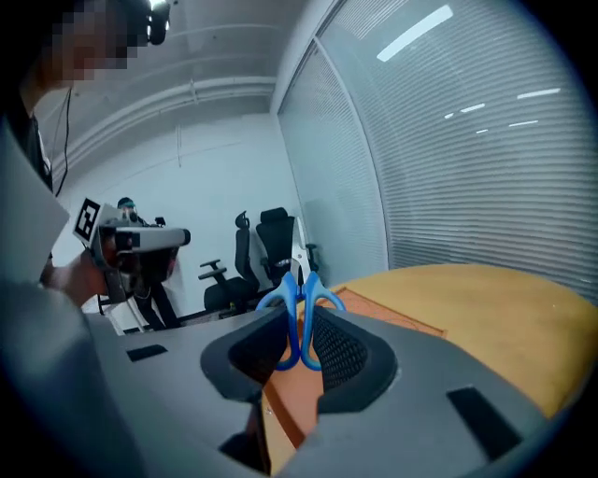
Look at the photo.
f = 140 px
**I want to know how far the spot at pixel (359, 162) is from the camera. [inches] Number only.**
29.7

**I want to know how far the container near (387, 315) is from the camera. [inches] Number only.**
8.9

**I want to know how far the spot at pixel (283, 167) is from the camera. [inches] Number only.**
70.5

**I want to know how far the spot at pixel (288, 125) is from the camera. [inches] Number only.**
53.5

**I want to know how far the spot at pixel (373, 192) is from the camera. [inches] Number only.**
29.1

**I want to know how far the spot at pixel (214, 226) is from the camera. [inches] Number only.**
61.3

